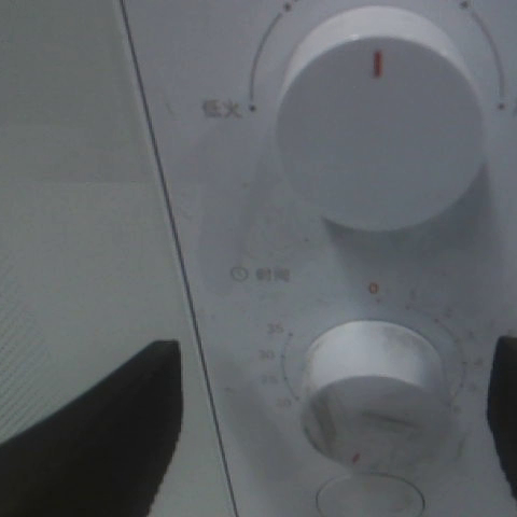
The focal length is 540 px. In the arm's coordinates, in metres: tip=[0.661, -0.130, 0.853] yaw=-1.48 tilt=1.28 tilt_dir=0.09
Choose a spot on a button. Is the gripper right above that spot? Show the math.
Button: at (371, 501)
Spot straight below the gripper: (335, 406)
Offset right in the picture ≈ 0.013 m
Offset up in the picture ≈ 0.013 m (measured parallel to the ground, though from here the point appears below the landing spot)
Picture right, in the arm's axes = (cos(yaw), sin(yaw)) = (cos(-1.48), sin(-1.48)) = (0.091, -0.996)
Picture up, in the arm's axes = (-sin(yaw), cos(yaw)) = (0.996, 0.091)
Move = offset right × picture right + offset up × picture up = 0.013 × (0.091, -0.996) + 0.013 × (0.996, 0.091) = (0.014, -0.012) m
New position = tip + move = (0.661, -0.130) + (0.014, -0.012) = (0.675, -0.142) m
Length of the move = √(0.014² + (-0.012)²) = 0.018 m
Lined up (within 0.02 m)? 0.018 < 0.02, so yes
